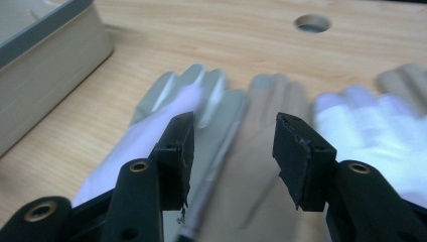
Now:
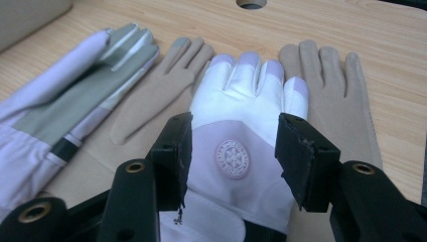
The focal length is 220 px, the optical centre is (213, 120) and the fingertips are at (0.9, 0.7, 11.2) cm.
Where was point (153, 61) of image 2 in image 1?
[244, 109]
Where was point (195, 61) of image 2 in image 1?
[293, 103]
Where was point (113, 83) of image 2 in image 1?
[211, 146]
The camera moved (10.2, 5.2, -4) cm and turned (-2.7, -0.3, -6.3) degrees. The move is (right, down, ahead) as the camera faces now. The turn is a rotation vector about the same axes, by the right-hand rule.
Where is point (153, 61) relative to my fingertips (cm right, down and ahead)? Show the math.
Same point in image 1: (244, 109)
Lens distortion: small
Corrected for the turn = (244, 109) rotated by (2.7, 0.3, 6.3) degrees = (247, 102)
Parallax in x = 247 - 153 = 94 px
Pixels from centre = 247 - 213 = 34 px
Depth = (focal length * move right - pixels from centre * move ahead) / parallax = (220 * 10.2 - 34 * (-4)) / 94 = (2244 - (-136)) / 94 = 2380 / 94 = 25.3 cm
Right of the camera = (x - centre x) * depth / focal length = (153 - 213) * 25.3 / 220 = -6.9 cm
Down from the camera = (y - centre y) * depth / focal length = (61 - 120) * 25.3 / 220 = -6.8 cm
Offset = (right, down, depth) - fingertips = (-6.9, -6.8, 25.3) - (0.9, 0.7, 11.2) = (-7.8, -7.5, 14.1) cm
Between the fingers? no
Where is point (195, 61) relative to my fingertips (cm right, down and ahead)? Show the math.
Same point in image 1: (293, 103)
Lens distortion: small
Corrected for the turn = (293, 103) rotated by (2.7, 0.3, 6.3) degrees = (297, 102)
Parallax in x = 297 - 195 = 102 px
Pixels from centre = 297 - 213 = 84 px
Depth = (focal length * move right - pixels from centre * move ahead) / parallax = (220 * 10.2 - 84 * (-4)) / 102 = (2244 - (-336)) / 102 = 2580 / 102 = 25.3 cm
Right of the camera = (x - centre x) * depth / focal length = (195 - 213) * 25.3 / 220 = -2.1 cm
Down from the camera = (y - centre y) * depth / focal length = (61 - 120) * 25.3 / 220 = -6.8 cm
Offset = (right, down, depth) - fingertips = (-2.1, -6.8, 25.3) - (0.9, 0.7, 11.2) = (-3.0, -7.5, 14.1) cm
Between the fingers? no
